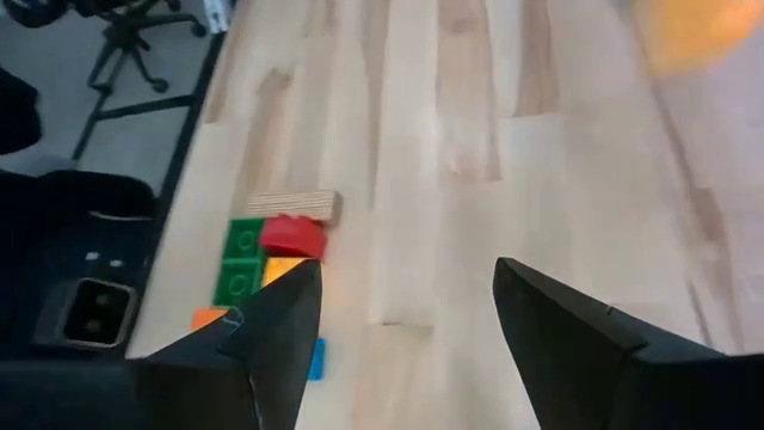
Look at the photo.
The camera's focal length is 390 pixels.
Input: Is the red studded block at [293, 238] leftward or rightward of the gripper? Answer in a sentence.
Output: Relative to the end effector, the red studded block at [293, 238] falls on the left.
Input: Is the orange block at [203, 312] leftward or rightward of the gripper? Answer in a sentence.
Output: Relative to the end effector, the orange block at [203, 312] falls on the left.
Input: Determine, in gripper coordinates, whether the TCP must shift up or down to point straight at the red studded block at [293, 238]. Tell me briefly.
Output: Move the gripper down.
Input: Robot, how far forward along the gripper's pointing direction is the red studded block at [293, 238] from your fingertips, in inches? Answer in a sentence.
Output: The red studded block at [293, 238] lies ahead of the gripper tips, along the gripper axis, by 5.2in.
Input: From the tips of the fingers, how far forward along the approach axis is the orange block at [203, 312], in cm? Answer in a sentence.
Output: Looking down the gripper's axis, the fingertips are behind the orange block at [203, 312] by 11.8cm.
